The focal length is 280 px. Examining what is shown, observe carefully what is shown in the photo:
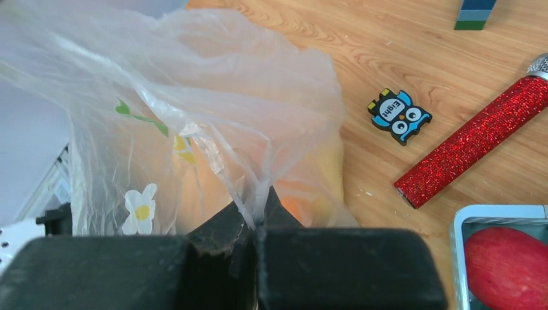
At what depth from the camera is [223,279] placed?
52mm

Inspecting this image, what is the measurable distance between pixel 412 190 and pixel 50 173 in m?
0.731

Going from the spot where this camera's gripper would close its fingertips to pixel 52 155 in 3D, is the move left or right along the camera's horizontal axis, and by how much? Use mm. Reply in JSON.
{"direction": "left", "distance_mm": 485}

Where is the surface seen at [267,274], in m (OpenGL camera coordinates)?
(0.000, -0.014, -0.031)

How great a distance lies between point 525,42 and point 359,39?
19.7cm

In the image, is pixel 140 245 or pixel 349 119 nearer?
pixel 140 245

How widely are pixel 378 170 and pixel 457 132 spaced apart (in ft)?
0.322

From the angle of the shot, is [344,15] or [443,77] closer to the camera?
[443,77]

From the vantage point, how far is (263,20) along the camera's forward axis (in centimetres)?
49.5

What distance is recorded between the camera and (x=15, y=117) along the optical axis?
20.72 inches

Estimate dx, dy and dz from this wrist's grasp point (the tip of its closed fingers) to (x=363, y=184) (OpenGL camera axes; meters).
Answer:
(0.128, -0.023, -0.216)

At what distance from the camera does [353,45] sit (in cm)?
41.7

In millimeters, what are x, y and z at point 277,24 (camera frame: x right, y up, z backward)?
(11, 225, -480)

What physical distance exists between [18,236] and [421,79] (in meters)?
0.545

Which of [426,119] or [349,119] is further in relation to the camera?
[349,119]

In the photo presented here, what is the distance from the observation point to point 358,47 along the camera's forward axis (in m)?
0.413

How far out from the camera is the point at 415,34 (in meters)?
0.385

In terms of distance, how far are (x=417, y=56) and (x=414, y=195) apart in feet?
0.644

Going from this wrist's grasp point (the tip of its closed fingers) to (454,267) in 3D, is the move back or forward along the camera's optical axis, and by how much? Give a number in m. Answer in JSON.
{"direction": "forward", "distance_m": 0.126}

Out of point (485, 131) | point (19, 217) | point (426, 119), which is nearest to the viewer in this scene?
point (485, 131)

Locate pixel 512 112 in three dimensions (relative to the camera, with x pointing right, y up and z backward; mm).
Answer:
(255, 43, -290)

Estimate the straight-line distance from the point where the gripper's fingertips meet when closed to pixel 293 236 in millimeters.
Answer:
116

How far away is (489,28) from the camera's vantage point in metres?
0.351

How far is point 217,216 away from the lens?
95 mm

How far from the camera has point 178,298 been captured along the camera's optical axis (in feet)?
0.114

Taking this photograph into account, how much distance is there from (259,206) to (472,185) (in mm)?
322

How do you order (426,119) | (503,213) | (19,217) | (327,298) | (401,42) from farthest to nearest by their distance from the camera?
1. (19,217)
2. (401,42)
3. (426,119)
4. (503,213)
5. (327,298)
